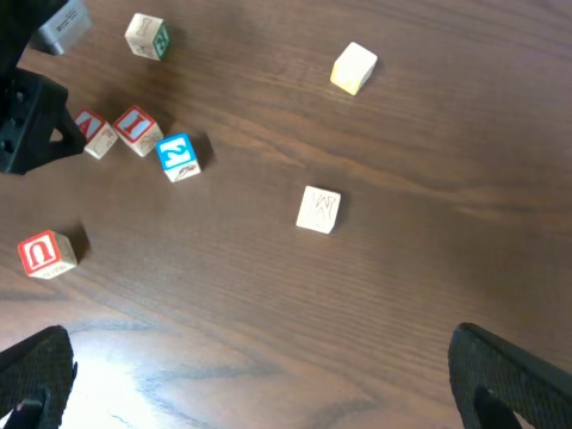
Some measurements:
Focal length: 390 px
Would pulling the pale block at pixel (318,213) toward the red-printed block at pixel (45,250) mean dragging it to the left in the image?
[A] no [B] yes
[B] yes
If the gripper needs to reach the pale block at pixel (318,213), does it go left or right from the camera's viewpoint?
[A] right [B] left
[A] right
To hide the red-printed block at pixel (45,250), which half of the photo should you cover, the left or right?
[A] right [B] left
[B] left
